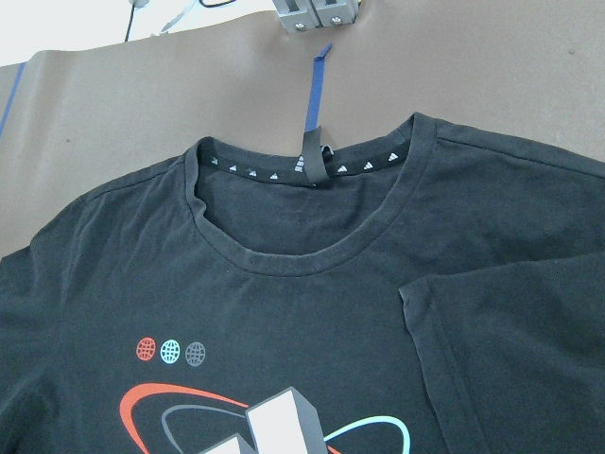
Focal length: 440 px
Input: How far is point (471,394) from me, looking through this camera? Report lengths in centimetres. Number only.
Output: 24.8
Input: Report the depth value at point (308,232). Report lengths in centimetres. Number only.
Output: 32.6
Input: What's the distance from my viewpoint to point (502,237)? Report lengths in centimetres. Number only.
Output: 27.7
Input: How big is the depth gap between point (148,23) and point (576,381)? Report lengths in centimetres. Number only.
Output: 41.2
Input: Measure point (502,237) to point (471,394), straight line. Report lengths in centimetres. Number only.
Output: 9.8
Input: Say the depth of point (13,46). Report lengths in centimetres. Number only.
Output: 74.5
